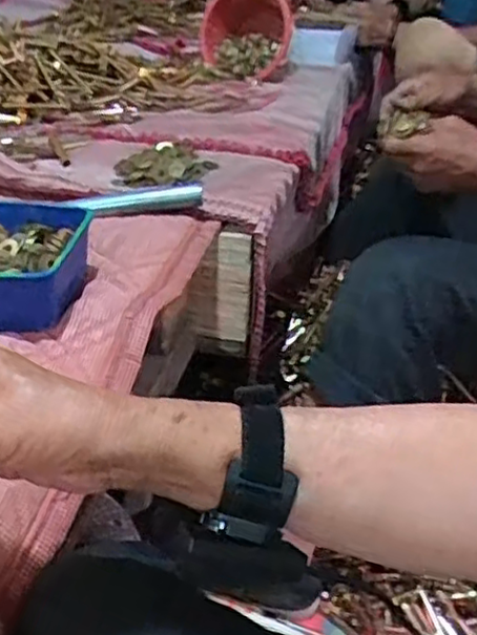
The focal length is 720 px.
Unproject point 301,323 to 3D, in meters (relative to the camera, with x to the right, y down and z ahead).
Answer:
(0.107, 0.014, 1.275)

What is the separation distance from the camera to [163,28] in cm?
176.8

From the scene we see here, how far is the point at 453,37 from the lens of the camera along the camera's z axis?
1.693 metres

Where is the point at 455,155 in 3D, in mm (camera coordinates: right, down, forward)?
(282, -208, 1012)

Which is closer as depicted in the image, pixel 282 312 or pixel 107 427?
pixel 107 427

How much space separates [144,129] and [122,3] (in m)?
0.783

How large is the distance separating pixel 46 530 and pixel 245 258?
46.4 centimetres

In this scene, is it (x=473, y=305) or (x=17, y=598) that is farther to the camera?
(x=473, y=305)

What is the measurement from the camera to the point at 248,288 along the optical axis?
880mm

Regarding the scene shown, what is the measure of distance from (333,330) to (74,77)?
2.196 feet

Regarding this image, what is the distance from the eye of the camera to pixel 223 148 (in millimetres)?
1057

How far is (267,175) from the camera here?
1009 mm

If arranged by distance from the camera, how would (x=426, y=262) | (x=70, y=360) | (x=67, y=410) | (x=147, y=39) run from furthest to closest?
(x=147, y=39) → (x=426, y=262) → (x=70, y=360) → (x=67, y=410)

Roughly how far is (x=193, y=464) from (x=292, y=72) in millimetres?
1266

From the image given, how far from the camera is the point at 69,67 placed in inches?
47.56

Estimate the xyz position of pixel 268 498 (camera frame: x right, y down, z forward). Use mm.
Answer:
(15, 92, 359)

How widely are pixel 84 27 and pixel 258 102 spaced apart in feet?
1.999

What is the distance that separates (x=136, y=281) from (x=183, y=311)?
17.4 centimetres

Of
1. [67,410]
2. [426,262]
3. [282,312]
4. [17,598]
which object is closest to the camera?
[67,410]

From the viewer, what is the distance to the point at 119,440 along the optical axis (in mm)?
346

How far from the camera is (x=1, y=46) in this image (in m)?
1.170

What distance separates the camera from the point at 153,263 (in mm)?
740
